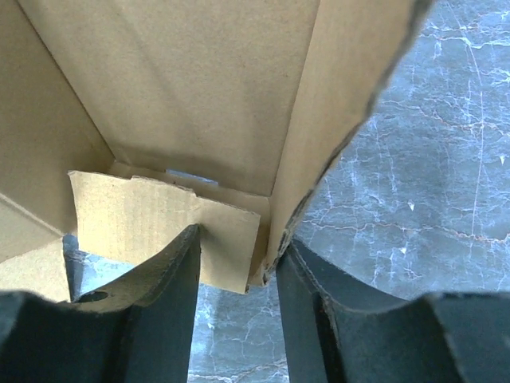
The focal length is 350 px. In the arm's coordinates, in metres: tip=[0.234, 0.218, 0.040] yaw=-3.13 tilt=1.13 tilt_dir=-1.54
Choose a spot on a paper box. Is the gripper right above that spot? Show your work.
Paper box: at (224, 89)
Going straight down, the gripper lands at: (236, 231)
Gap right in the image ~ -0.002 m
Gap up in the image ~ 0.042 m
Image right, in the arm's axes = (cos(yaw), sin(yaw)) = (cos(-3.13), sin(-3.13)) = (-1.000, -0.012)
Image up, in the arm's axes = (-sin(yaw), cos(yaw)) = (0.012, -1.000)
Move = gap right * image right + gap up * image up = -0.002 * (-1.000, -0.012) + 0.042 * (0.012, -1.000) = (0.003, -0.042) m
Target = tip + move = (0.234, 0.218) + (0.003, -0.042) = (0.237, 0.176) m
Distance to move = sqrt(0.003**2 + (-0.042)**2) = 0.042 m
Lined up (within 0.02 m)? 0.042 >= 0.02, so no
